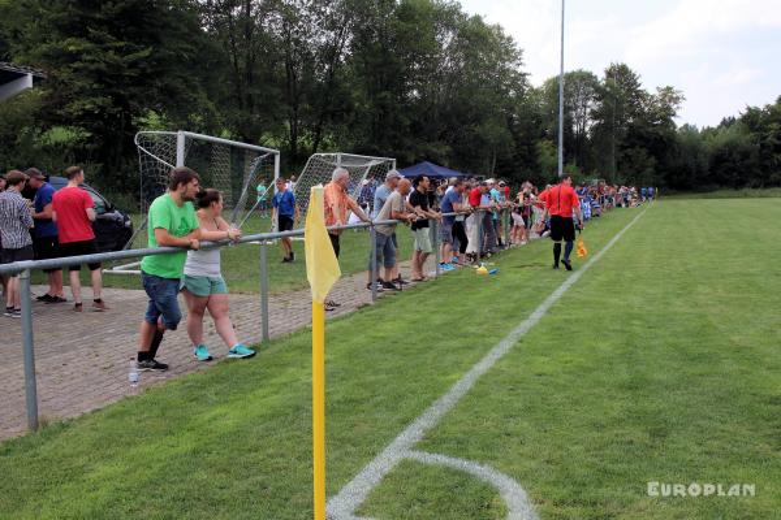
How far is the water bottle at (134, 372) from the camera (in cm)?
578.1
